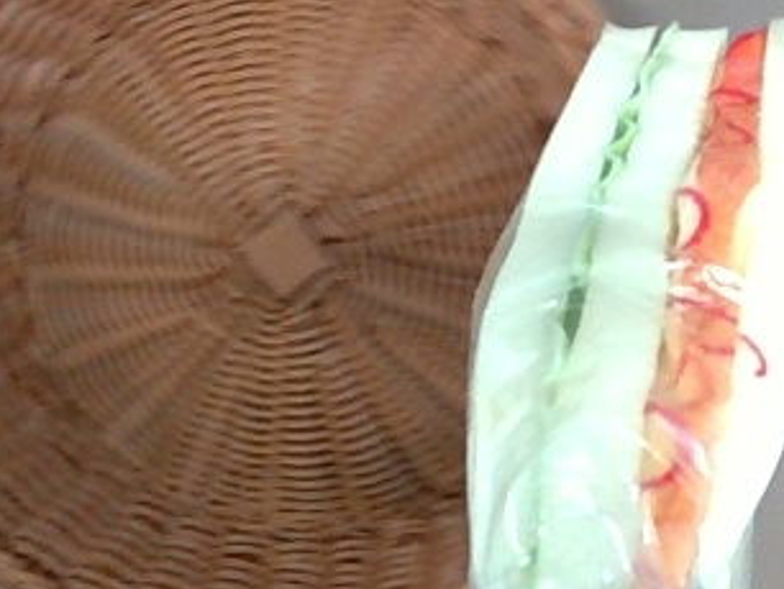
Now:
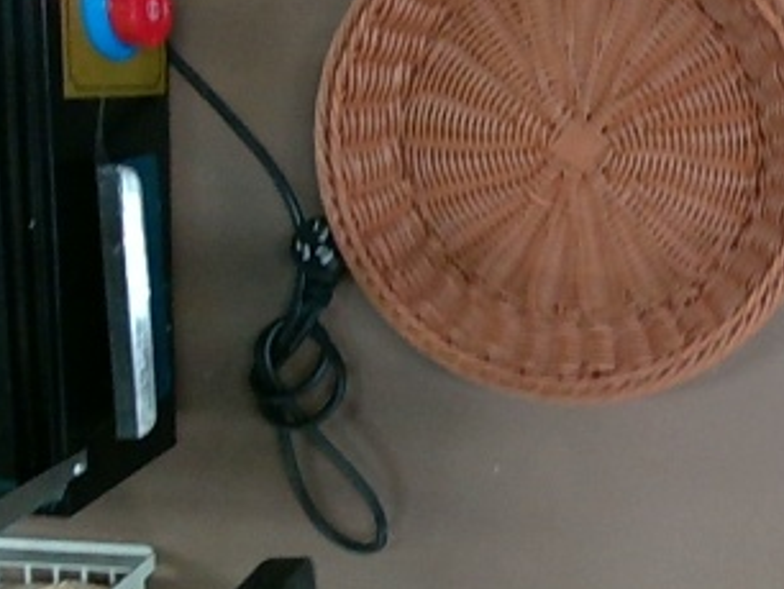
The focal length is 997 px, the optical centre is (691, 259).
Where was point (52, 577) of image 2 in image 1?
out of view
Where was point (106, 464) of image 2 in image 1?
out of view
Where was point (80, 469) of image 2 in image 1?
out of view
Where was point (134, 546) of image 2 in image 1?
out of view
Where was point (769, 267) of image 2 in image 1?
hidden
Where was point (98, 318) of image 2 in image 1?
out of view
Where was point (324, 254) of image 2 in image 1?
out of view
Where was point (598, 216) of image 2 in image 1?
[294, 369]
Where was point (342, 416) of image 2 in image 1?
out of view
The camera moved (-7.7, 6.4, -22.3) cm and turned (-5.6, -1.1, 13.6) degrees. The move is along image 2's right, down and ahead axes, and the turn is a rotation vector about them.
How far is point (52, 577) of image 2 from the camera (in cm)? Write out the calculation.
Same point in image 1: out of view, so can't triangulate
Depth ≈ 67.0 cm
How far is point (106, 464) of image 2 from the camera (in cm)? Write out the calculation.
Same point in image 1: out of view, so can't triangulate
Depth ≈ 56.0 cm
